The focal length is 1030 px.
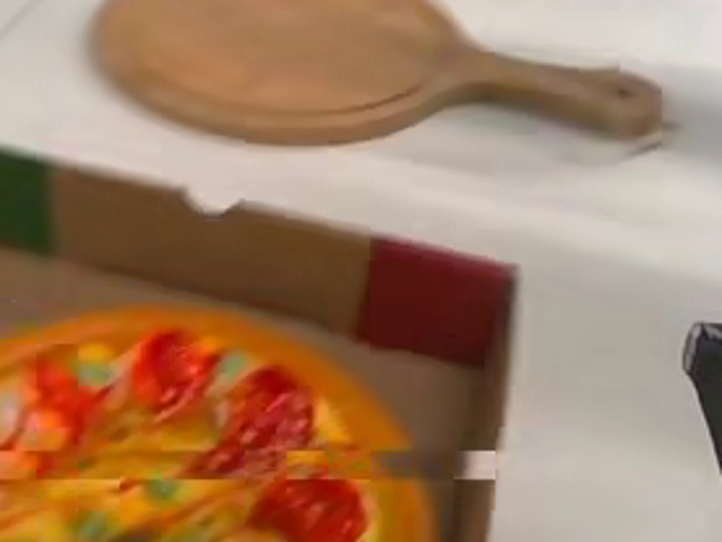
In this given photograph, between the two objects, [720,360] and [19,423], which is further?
[19,423]

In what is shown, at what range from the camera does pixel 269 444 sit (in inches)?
11.98

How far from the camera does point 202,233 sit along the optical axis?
1.157 feet

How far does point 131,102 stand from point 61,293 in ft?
0.480

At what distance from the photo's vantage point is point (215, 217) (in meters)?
0.347

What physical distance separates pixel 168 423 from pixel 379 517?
6.9 cm

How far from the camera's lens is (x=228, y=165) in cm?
44.7

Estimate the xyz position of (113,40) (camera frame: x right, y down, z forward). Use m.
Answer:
(-0.126, -0.117, 0.511)

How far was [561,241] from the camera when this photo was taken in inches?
16.94

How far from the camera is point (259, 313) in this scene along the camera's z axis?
0.366 m

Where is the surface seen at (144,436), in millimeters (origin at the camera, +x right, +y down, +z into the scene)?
(-65, 49, 303)

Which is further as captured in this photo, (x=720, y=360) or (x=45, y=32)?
(x=45, y=32)

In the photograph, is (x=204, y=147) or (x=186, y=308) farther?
(x=204, y=147)

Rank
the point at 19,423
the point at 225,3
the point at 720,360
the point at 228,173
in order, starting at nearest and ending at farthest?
the point at 720,360, the point at 19,423, the point at 228,173, the point at 225,3

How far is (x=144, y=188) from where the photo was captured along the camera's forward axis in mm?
347

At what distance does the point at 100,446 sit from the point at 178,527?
0.121 feet

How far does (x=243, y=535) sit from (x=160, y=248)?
0.396ft

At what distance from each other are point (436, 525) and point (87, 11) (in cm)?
37.2

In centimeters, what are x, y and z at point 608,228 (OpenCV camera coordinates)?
(10.2, -1.8, 44.2)

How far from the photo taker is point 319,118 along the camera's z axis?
47.3 centimetres

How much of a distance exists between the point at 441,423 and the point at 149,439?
0.314 feet

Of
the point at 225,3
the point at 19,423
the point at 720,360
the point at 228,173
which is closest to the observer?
the point at 720,360

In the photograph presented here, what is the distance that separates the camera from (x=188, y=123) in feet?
1.532
